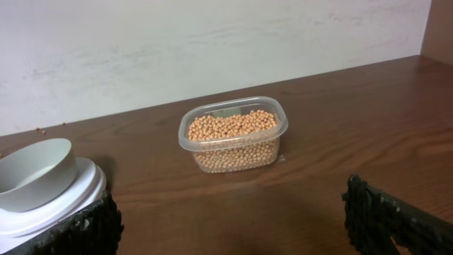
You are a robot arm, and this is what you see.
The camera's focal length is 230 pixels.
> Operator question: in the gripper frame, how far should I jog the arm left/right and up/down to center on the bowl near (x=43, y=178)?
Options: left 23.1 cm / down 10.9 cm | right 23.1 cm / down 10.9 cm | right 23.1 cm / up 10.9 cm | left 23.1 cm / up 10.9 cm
left 23.1 cm / down 10.9 cm
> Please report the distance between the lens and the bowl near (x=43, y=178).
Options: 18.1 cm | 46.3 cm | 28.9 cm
28.9 cm
